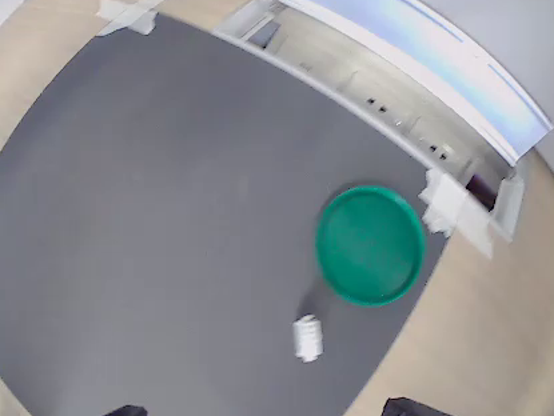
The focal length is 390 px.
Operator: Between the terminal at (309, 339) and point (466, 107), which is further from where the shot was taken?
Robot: Looks like point (466, 107).
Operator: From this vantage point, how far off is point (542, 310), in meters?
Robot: Its depth is about 0.278 meters.
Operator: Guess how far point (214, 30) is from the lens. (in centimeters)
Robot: The camera is 31.2 centimeters from point (214, 30).
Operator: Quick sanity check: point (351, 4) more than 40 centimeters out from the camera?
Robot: No
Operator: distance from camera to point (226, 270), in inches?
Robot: The depth is 10.1 inches.
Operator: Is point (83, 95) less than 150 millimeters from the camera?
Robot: No
